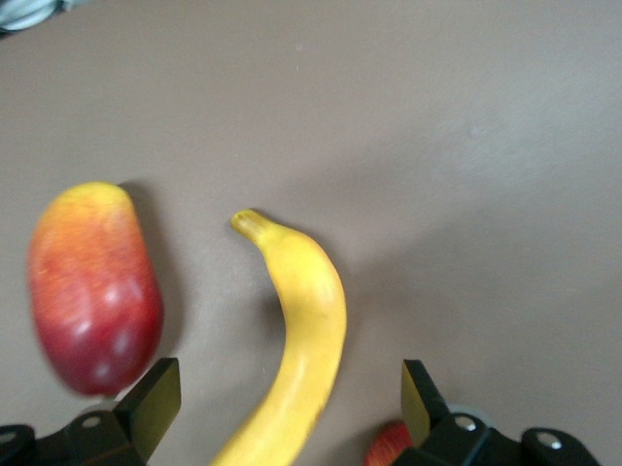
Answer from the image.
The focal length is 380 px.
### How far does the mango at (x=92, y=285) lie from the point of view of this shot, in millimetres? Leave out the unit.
191

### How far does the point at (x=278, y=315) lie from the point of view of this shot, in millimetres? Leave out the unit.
246

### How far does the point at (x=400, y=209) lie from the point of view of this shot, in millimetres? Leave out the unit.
249

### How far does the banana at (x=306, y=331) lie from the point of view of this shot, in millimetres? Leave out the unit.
209

